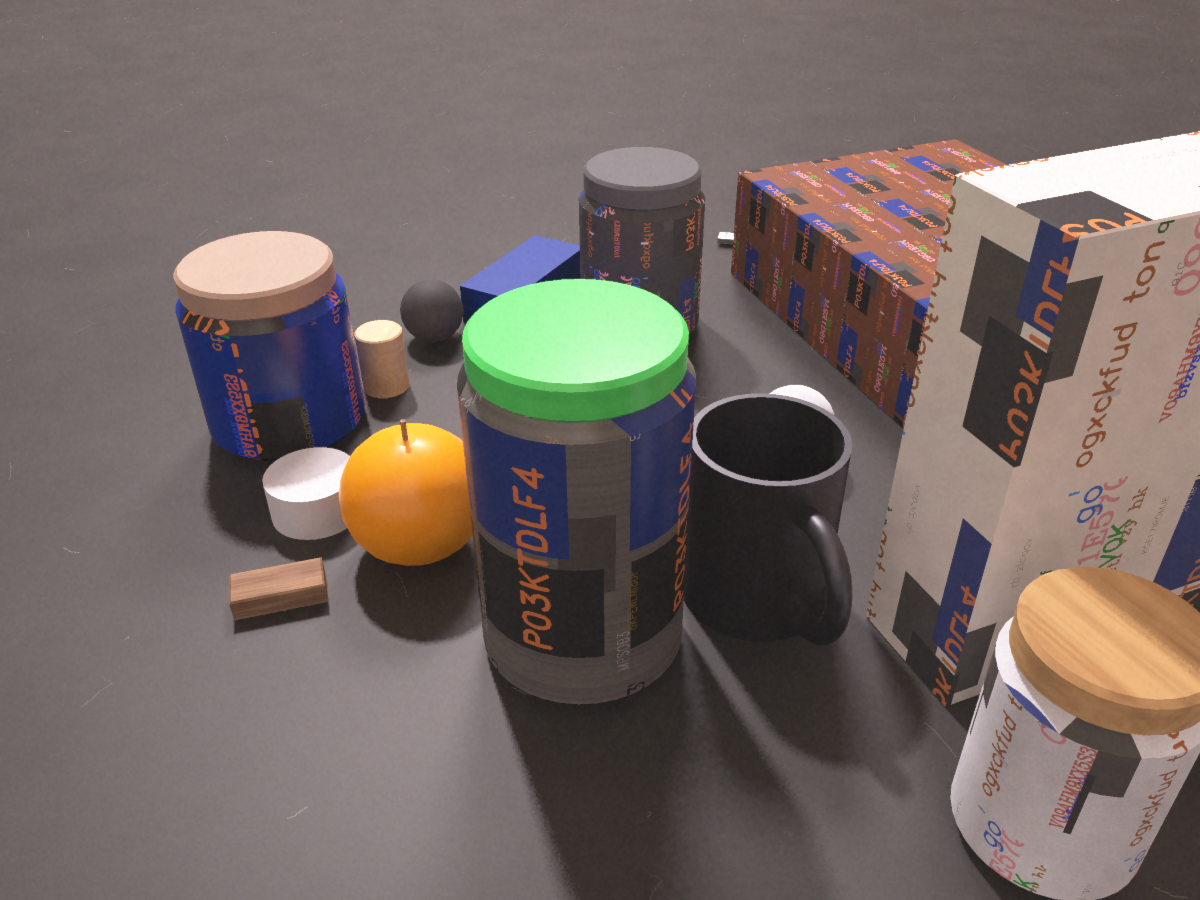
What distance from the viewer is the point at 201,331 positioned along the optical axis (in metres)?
0.50

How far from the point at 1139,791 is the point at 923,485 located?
12.9 centimetres

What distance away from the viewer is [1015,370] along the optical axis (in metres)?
0.33

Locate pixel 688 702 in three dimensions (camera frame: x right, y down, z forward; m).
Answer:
(0.036, 0.103, 0.412)

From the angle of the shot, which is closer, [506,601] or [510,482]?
[510,482]

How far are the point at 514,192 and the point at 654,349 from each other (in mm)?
562

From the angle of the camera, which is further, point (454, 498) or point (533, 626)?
point (454, 498)

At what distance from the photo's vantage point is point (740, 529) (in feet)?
1.33

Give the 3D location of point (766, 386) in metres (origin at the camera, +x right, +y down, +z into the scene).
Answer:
(0.100, -0.038, 0.607)

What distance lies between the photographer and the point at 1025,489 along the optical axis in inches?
13.68

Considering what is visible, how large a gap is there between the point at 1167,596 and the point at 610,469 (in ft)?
0.59

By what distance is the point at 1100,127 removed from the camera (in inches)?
38.95

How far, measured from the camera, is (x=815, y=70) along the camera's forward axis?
115.9cm

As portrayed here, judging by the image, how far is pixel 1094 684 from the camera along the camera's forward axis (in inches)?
11.35

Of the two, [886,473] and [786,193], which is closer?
[886,473]

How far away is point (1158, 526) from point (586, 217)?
13.91 inches

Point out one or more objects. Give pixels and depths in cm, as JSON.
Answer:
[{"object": "mug", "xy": [768, 522], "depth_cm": 40.0}]

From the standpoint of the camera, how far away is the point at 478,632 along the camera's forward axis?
444 millimetres
